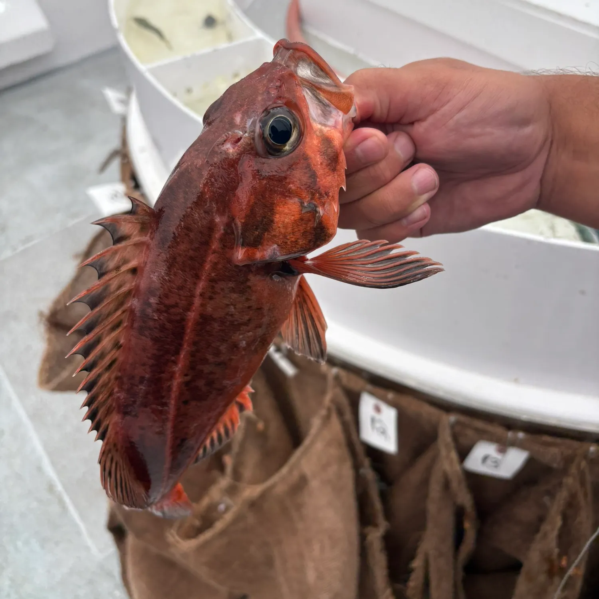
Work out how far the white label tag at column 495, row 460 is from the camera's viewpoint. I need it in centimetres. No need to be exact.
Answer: 62 cm
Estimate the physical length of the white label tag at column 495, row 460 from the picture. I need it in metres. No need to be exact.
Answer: 0.05 m
